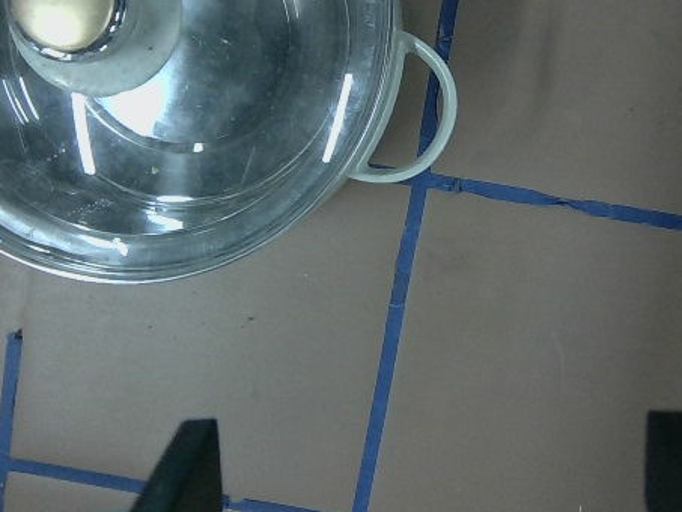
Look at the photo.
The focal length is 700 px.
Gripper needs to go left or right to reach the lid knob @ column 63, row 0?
From what I can see, left.
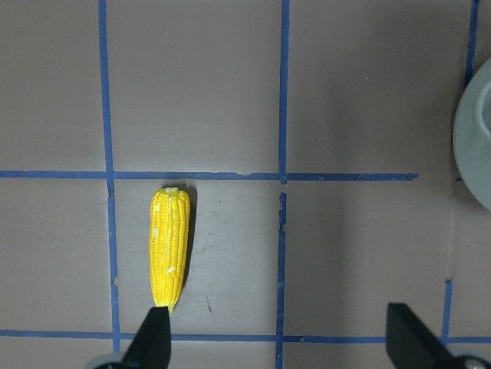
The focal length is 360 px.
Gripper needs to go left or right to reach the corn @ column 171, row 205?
From what I can see, left.
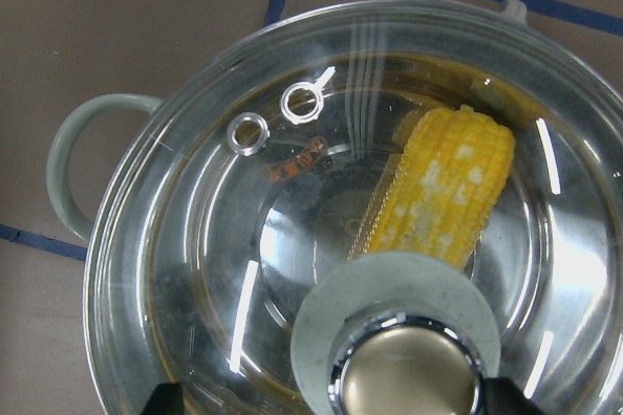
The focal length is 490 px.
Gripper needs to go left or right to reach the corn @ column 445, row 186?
From what I can see, right.
